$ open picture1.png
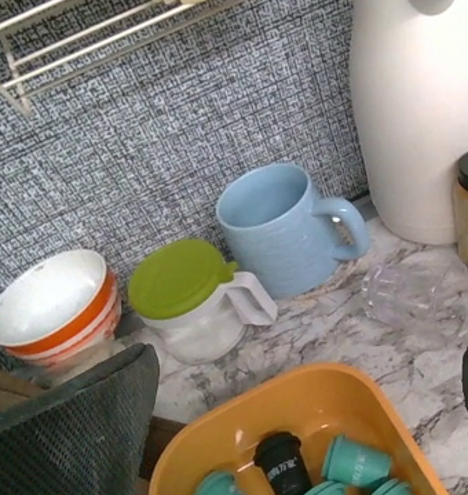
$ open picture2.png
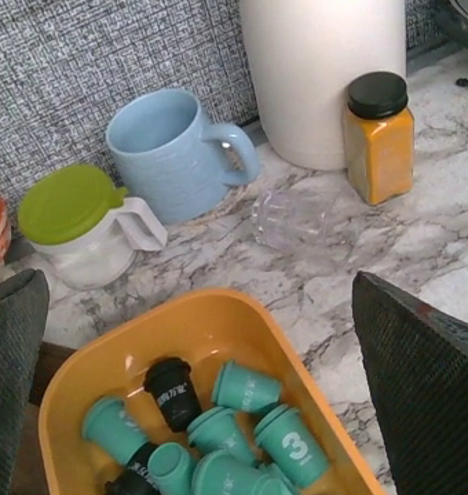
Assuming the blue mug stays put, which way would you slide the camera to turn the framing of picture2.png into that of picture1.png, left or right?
left

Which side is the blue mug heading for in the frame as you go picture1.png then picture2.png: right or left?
left

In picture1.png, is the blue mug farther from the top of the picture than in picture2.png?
yes

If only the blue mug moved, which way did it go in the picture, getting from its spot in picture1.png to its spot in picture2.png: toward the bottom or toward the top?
toward the top

